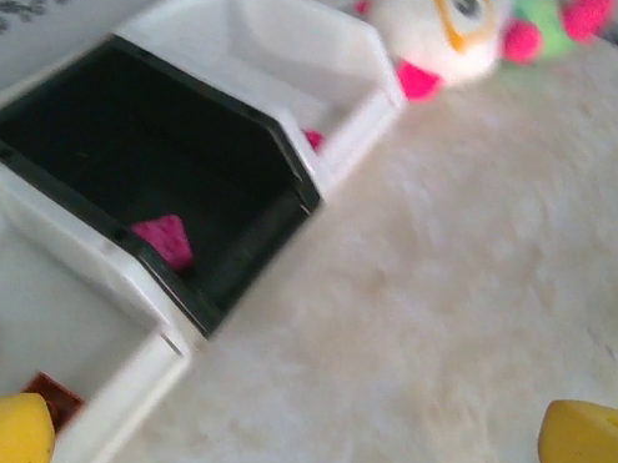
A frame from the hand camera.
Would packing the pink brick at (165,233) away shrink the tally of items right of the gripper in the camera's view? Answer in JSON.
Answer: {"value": "no"}
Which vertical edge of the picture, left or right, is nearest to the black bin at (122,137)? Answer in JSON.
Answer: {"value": "left"}
